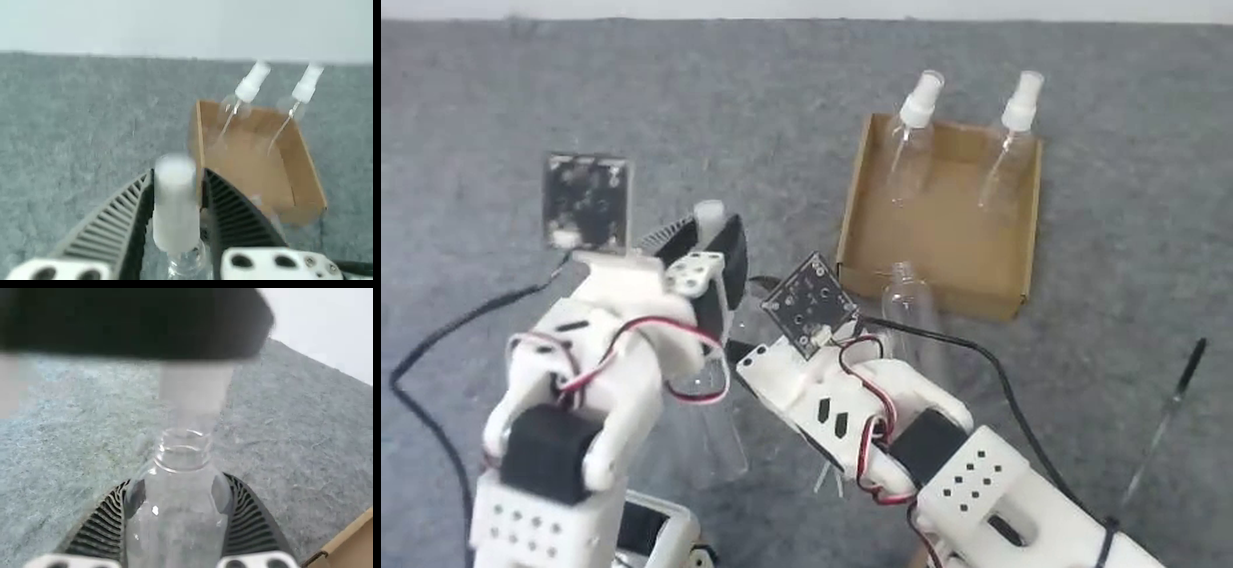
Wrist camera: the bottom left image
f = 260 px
Question: How far off is the point at <258, 420> from whoever took this picture?
1. 12 in
2. 7 in
Answer: 1

Question: Depth to the point at <272, 416>, please.
1. 12 in
2. 23 in
Answer: 1

Question: How far off is the point at <281, 349> from whoever took this picture?
1. 28 in
2. 16 in
3. 48 in
4. 83 in
Answer: 2

